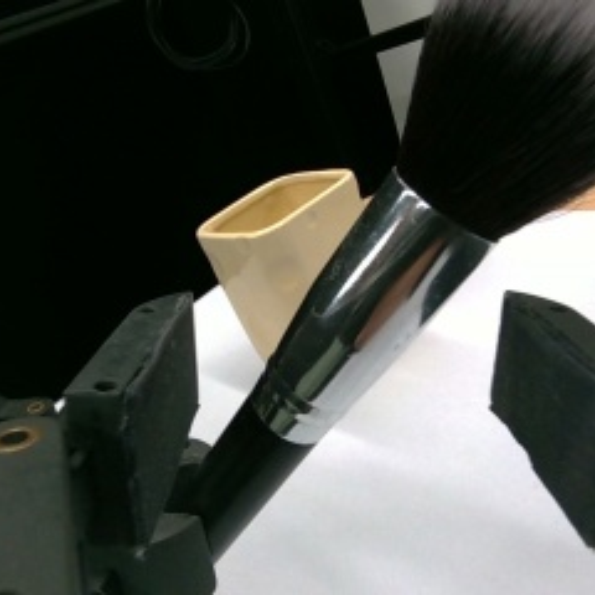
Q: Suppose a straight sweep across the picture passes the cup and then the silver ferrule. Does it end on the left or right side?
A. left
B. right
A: B.
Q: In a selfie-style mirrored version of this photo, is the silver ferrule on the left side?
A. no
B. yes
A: B.
